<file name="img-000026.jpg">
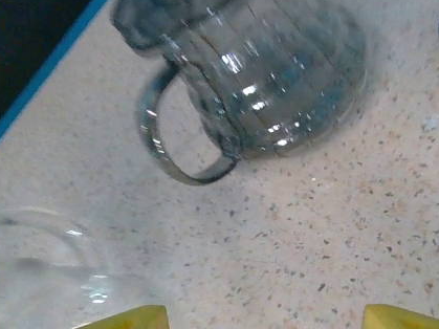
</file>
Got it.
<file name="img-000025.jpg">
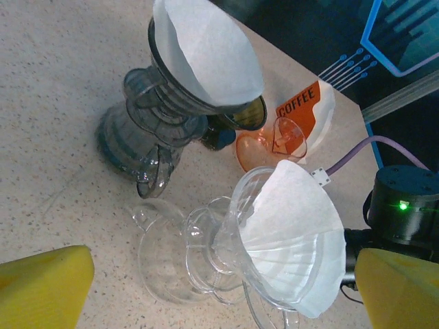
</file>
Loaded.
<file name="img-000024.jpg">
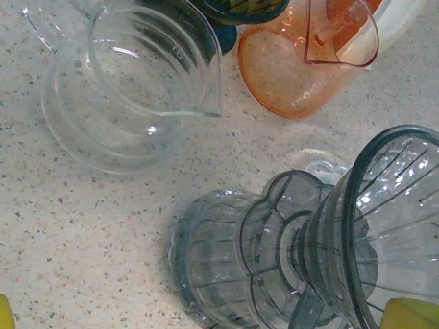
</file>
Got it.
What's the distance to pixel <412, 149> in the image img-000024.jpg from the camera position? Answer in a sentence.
The depth of pixel <412, 149> in the image img-000024.jpg is 0.173 metres.
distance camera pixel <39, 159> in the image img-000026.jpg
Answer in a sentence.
The camera depth at pixel <39, 159> in the image img-000026.jpg is 0.427 metres.
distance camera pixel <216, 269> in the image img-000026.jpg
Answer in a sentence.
The camera depth at pixel <216, 269> in the image img-000026.jpg is 0.227 metres.
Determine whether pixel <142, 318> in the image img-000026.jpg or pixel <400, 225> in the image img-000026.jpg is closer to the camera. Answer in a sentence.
Between pixel <142, 318> in the image img-000026.jpg and pixel <400, 225> in the image img-000026.jpg, the lens is nearest to pixel <142, 318> in the image img-000026.jpg.
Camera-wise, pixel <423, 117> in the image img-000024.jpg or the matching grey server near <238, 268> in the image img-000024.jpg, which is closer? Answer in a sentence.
Comparing how far pixel <423, 117> in the image img-000024.jpg and the matching grey server near <238, 268> in the image img-000024.jpg are from the camera, the nearer is the matching grey server near <238, 268> in the image img-000024.jpg.
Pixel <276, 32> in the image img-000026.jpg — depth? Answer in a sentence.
The picture puts pixel <276, 32> in the image img-000026.jpg at a depth of 0.180 metres.
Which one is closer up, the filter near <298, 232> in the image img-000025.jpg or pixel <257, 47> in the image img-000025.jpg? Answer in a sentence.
Of the filter near <298, 232> in the image img-000025.jpg and pixel <257, 47> in the image img-000025.jpg, the camera is closer to the filter near <298, 232> in the image img-000025.jpg.
